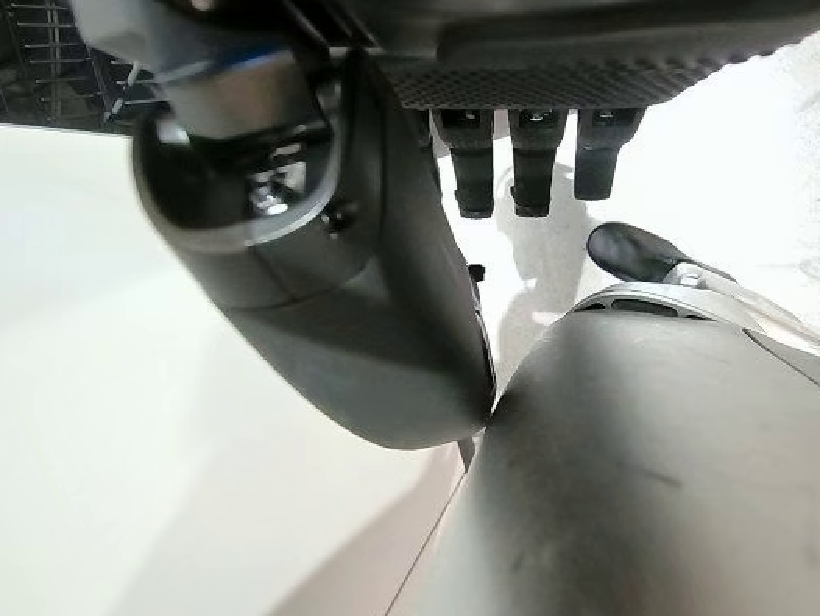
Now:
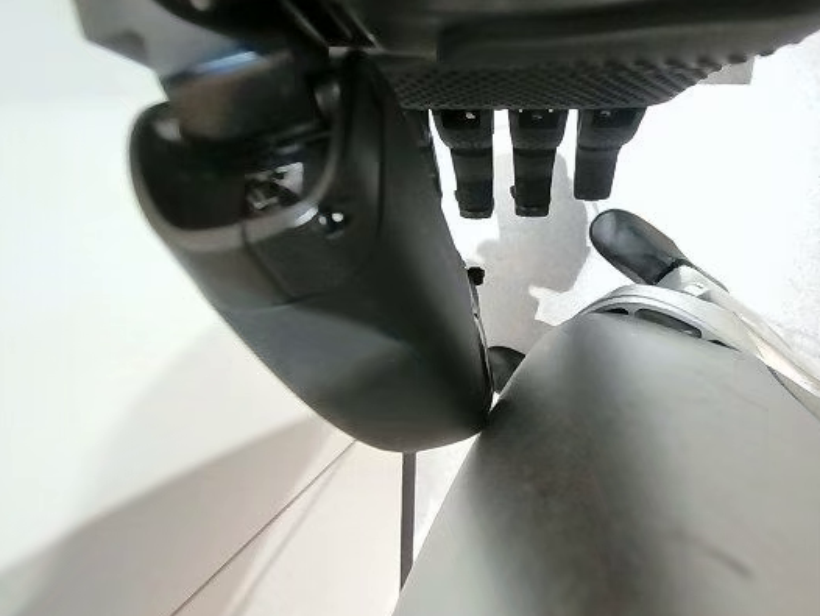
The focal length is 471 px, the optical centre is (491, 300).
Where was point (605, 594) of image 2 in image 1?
on the gripper
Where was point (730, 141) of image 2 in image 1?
[688, 132]
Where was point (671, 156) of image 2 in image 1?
[638, 164]
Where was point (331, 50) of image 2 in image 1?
on the gripper
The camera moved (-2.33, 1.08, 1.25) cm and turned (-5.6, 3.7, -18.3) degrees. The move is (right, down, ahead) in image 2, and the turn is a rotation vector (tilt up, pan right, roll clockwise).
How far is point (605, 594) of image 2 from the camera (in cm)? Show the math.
Same point in image 1: it moves with the camera, so can't triangulate
Estimated depth ≈ 5.3 cm
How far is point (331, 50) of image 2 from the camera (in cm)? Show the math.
Same point in image 1: it moves with the camera, so can't triangulate
Estimated depth ≈ 5.6 cm
